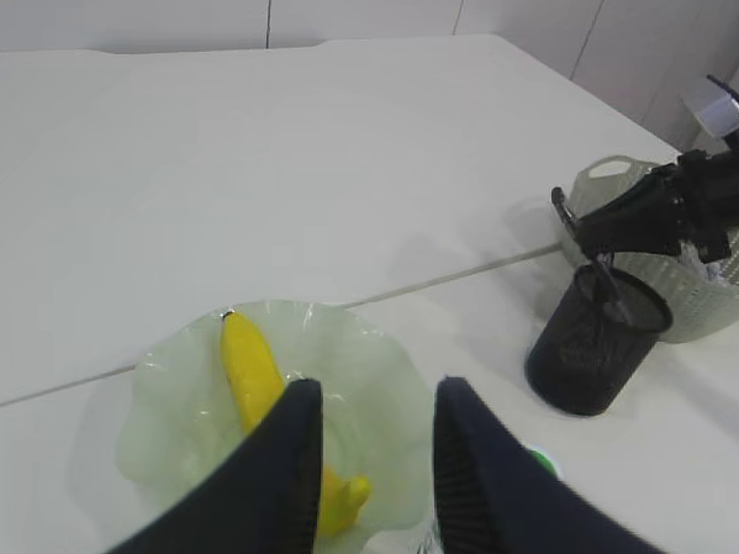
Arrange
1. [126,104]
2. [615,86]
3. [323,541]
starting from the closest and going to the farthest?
[323,541] → [126,104] → [615,86]

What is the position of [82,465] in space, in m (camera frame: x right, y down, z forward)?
(-0.198, 0.130, 0.425)

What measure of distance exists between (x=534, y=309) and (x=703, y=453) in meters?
0.195

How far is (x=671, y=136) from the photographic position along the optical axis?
1.983 meters

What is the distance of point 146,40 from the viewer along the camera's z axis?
922 millimetres

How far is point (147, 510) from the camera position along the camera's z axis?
16.16 inches

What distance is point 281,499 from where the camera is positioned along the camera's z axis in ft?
0.254

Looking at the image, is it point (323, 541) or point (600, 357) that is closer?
point (323, 541)

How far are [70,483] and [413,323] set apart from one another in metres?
0.312

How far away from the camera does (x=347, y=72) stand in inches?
39.08

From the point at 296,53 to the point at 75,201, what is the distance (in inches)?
20.31

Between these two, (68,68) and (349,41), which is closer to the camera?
(68,68)

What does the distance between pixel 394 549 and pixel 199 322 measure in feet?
0.708

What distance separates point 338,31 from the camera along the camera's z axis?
107.2 cm

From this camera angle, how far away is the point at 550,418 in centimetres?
52.7

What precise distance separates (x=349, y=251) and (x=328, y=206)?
81 millimetres

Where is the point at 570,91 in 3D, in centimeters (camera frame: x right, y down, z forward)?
(36.3, -33.5, 109.4)

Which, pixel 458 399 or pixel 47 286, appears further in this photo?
pixel 47 286

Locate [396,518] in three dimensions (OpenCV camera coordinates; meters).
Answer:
(0.017, 0.151, 0.384)

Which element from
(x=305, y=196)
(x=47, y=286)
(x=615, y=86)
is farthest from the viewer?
(x=615, y=86)

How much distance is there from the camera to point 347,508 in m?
0.357

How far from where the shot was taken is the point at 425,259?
66.3 cm

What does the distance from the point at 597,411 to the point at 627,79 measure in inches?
54.20
